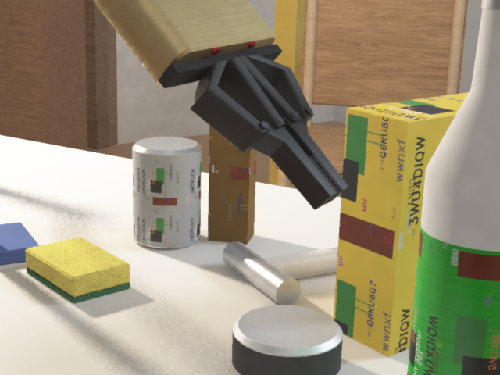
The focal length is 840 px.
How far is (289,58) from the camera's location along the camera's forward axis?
2.853 m

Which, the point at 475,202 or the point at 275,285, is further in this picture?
the point at 275,285

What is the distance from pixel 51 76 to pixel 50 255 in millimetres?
2497

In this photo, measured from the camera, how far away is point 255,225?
0.986 m

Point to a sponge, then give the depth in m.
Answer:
[77, 269], 0.765 m

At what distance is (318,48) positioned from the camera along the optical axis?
2243 mm

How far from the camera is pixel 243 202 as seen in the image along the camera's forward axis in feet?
2.979

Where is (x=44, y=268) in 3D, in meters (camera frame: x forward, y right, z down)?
(0.787, -0.193, 0.076)

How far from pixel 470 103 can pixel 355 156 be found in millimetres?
187

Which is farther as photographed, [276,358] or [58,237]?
[58,237]

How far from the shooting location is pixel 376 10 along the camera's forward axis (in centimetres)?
218.8

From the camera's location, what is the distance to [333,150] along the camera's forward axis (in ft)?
6.645

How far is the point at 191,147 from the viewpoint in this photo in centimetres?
88.2

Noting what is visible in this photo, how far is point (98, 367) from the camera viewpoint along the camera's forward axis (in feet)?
2.106

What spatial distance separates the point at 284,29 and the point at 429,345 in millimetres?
2408

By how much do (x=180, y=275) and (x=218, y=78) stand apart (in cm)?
44.2

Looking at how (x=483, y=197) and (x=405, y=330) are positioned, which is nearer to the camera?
(x=483, y=197)

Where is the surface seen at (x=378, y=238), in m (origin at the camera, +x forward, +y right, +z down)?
(0.661, 0.102, 0.041)
